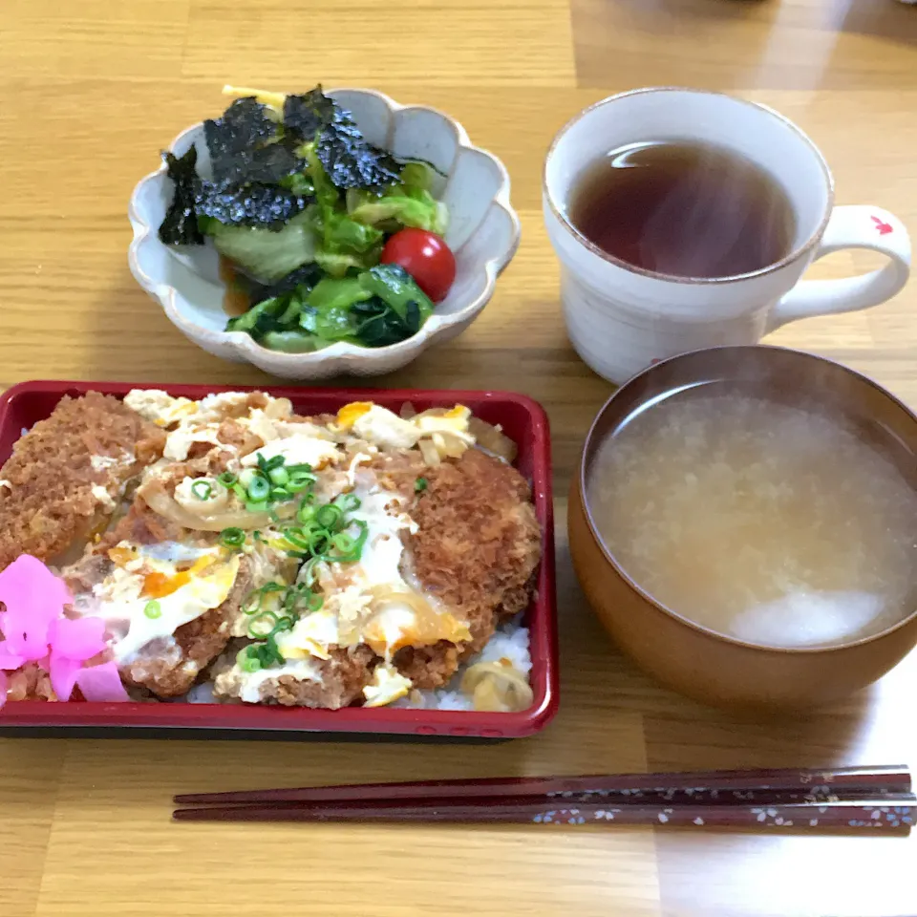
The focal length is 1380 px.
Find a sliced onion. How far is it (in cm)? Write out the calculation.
Location: (193, 519)
Edges: (138, 493), (266, 526)
Size in the image = √((266 - 138)² + (526 - 493)²) = 132 px
Actual size ≈ 4.1 cm
Depth = focal length × actual size / size in the image = 1380 × 4.1 / 132 = 42.9 cm
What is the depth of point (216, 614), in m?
0.410
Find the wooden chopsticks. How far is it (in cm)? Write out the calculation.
Location: (597, 799)
Edges: (179, 799), (912, 799)
Size in the image = 912 - 179 = 733 px
Actual size ≈ 21.7 cm
Depth = focal length × actual size / size in the image = 1380 × 21.7 / 733 = 40.9 cm
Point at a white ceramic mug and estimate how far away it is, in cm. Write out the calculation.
Location: (707, 307)
Edges: (552, 238), (905, 235)
Size in the image = √((905 - 552)² + (238 - 235)²) = 353 px
Actual size ≈ 11.5 cm
Depth = focal length × actual size / size in the image = 1380 × 11.5 / 353 = 45.0 cm
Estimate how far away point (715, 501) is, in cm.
41.2
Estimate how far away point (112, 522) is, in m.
0.438
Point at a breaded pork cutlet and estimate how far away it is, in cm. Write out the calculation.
Location: (471, 554)
Edges: (442, 684), (490, 457)
Size in the image = √((490 - 442)² + (684 - 457)²) = 232 px
Actual size ≈ 7.1 cm
Depth = focal length × actual size / size in the image = 1380 × 7.1 / 232 = 42.2 cm
